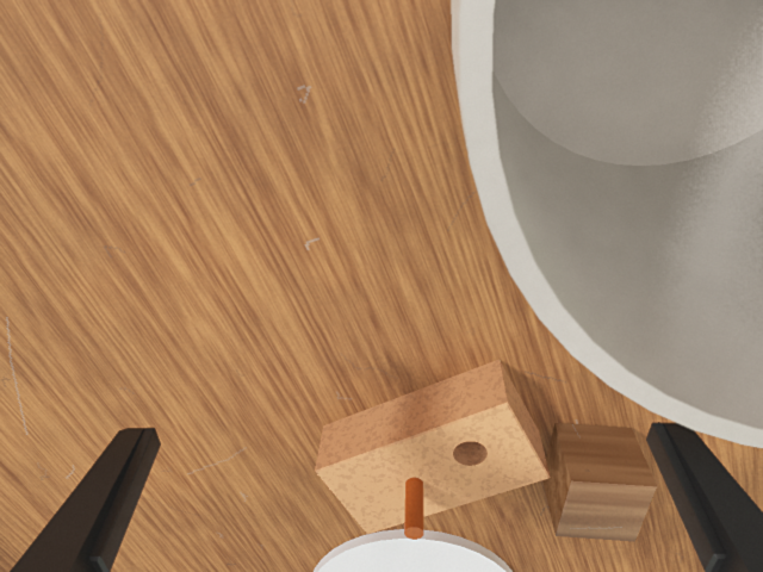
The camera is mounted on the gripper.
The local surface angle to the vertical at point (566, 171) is 6 deg.
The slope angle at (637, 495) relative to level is 0 deg.
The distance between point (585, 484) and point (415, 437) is 5.0cm.
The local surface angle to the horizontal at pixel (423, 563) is 0 deg.
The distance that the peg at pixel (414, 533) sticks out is 1.7cm.
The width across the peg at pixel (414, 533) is 0.5cm.
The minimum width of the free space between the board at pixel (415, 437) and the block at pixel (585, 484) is 0.4cm.
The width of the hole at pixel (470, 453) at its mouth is 1.0cm.
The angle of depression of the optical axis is 59 deg.
